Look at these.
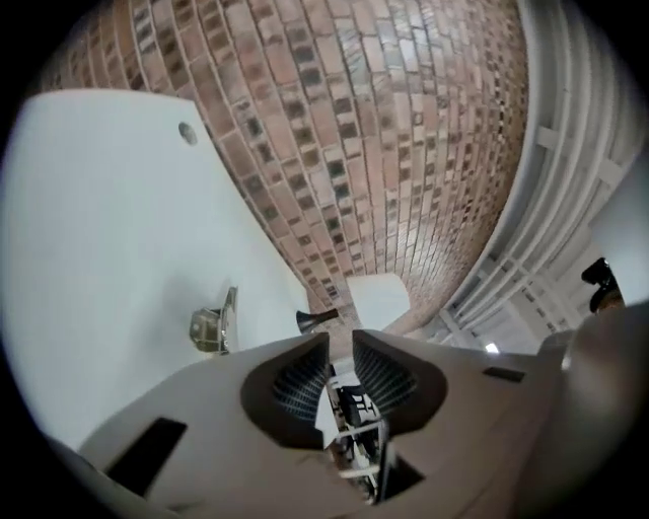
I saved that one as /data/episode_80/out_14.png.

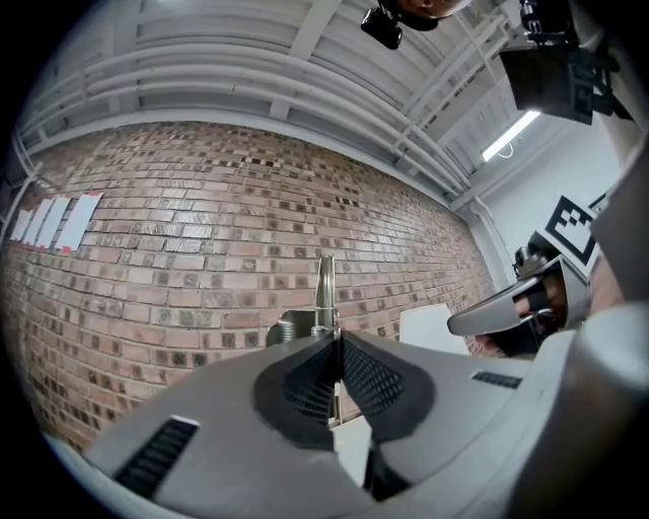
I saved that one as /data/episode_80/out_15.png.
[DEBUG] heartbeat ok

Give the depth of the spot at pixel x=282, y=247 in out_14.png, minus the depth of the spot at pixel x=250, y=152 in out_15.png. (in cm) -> -15.4
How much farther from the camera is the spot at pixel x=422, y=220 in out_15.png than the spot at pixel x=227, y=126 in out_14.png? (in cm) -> 97.9
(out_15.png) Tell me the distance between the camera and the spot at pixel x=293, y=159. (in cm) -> 82.1
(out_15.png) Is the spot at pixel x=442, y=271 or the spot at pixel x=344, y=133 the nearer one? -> spot at pixel x=442, y=271
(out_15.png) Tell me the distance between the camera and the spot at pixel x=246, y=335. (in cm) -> 38.6
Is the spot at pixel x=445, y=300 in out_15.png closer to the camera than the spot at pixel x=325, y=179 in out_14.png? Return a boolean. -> False
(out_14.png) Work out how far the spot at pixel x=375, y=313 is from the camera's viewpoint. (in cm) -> 39.5
